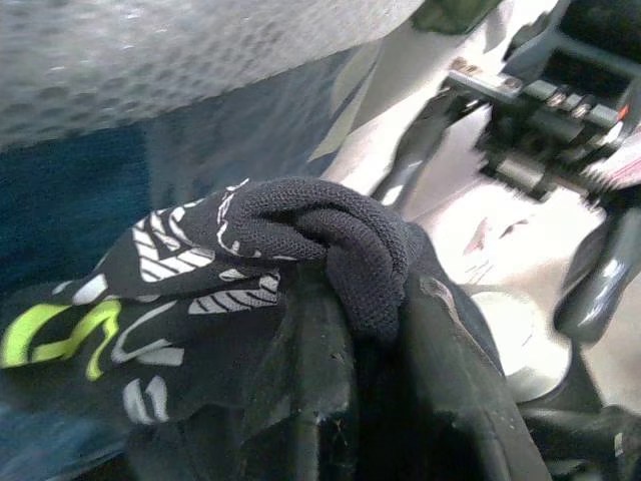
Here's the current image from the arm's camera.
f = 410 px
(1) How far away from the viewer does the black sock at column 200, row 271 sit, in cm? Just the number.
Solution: 10.9
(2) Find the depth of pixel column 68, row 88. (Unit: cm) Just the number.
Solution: 11.5
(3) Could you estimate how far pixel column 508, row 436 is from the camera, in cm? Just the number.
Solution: 5.4
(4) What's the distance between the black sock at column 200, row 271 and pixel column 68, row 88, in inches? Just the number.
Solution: 2.6
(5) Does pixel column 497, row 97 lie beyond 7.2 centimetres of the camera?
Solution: Yes
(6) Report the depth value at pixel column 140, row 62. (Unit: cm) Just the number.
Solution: 12.5
